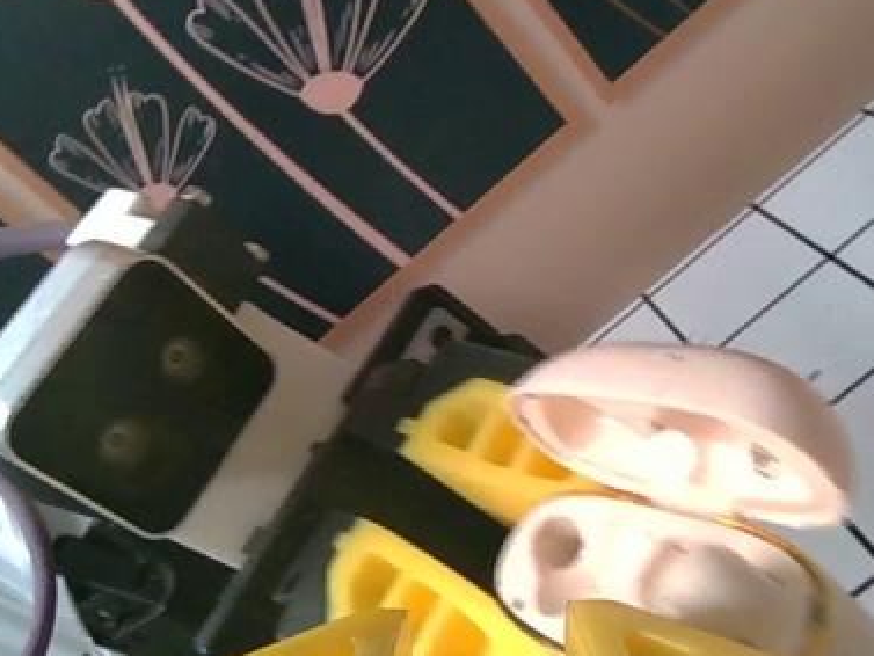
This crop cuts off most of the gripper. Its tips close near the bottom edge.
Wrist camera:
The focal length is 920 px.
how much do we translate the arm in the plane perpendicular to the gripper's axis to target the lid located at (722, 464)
31 mm to the right and 2 mm up.
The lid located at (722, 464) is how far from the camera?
119 mm.
